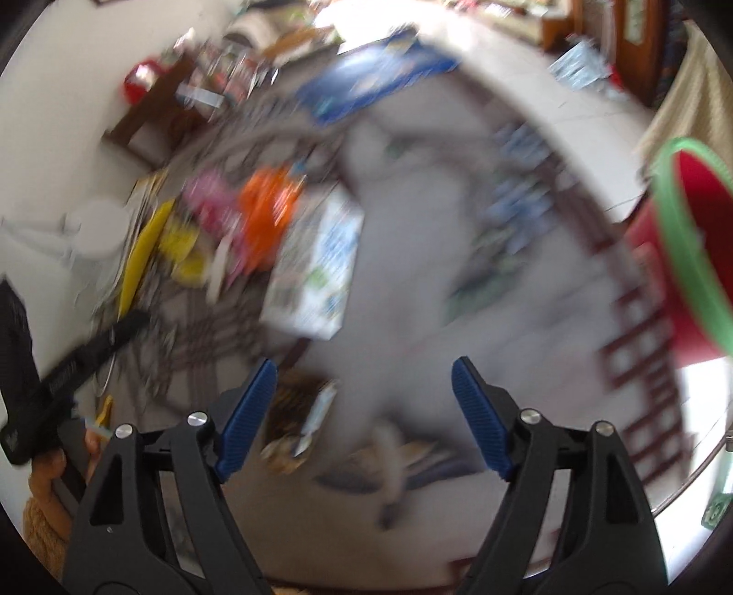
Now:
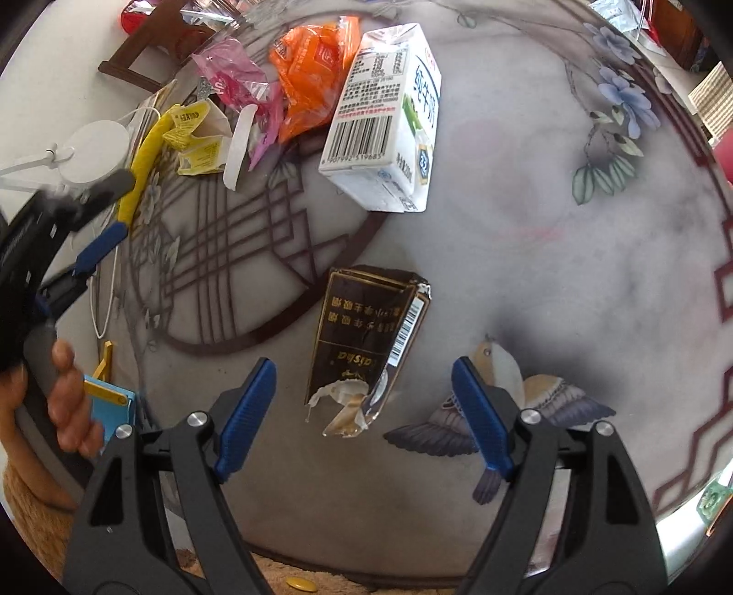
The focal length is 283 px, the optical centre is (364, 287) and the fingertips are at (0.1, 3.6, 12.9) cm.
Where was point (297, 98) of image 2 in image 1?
[256, 242]
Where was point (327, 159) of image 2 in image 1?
[270, 304]
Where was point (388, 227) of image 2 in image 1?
[313, 345]
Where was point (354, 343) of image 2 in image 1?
[289, 417]
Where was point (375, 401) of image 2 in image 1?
[299, 453]
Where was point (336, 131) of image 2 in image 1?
[275, 287]
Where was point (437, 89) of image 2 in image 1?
[356, 232]
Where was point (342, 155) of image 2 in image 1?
[277, 303]
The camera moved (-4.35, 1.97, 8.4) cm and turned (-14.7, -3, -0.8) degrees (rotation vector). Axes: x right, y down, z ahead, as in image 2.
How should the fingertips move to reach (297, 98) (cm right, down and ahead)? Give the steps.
In image 1: (256, 242)
Lens distortion: too large to triangulate
Depth by eye: about 16.1 cm
Right of the camera: about -4.7 cm
Down from the camera: about -13.2 cm
From the fingertips = (right, down, depth) - fingertips = (-4.7, -13.2, 16.1) - (0.1, 3.6, 12.9) = (-4.8, -16.8, 3.2) cm
Between the fingers? no
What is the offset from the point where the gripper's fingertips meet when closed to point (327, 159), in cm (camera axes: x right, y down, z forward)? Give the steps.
In image 1: (270, 304)
Lens distortion: too large to triangulate
Depth by eye: about 11.7 cm
Right of the camera: about -1.6 cm
Down from the camera: about -5.8 cm
From the fingertips = (right, down, depth) - fingertips = (-1.6, -5.8, 11.7) - (0.1, 3.6, 12.9) = (-1.7, -9.4, -1.2) cm
Between the fingers? no
